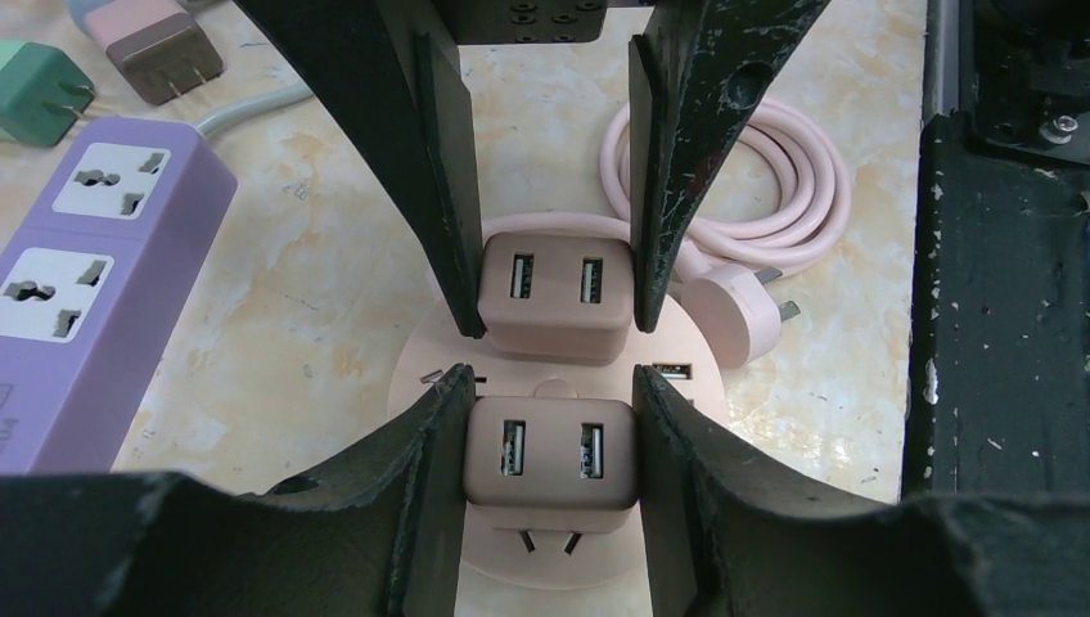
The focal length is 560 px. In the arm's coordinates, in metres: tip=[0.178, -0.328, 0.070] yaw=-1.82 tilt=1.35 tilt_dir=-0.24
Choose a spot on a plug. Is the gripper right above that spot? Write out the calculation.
Plug: at (46, 90)
Spot straight below the gripper: (557, 408)
Error right in the picture ~ -0.229 m
Error up in the picture ~ 0.148 m
Picture right, in the arm's axes = (cos(yaw), sin(yaw)) = (cos(-1.82), sin(-1.82)) = (-0.247, -0.969)
Picture up, in the arm's axes = (-sin(yaw), cos(yaw)) = (0.969, -0.247)
Move = error right * picture right + error up * picture up = -0.229 * (-0.247, -0.969) + 0.148 * (0.969, -0.247) = (0.200, 0.185) m
Goal = tip + move = (0.178, -0.328) + (0.200, 0.185) = (0.378, -0.143) m
Distance to move = sqrt(0.200**2 + 0.185**2) = 0.272 m
Lined up (within 0.02 m)? 0.272 >= 0.02, so no
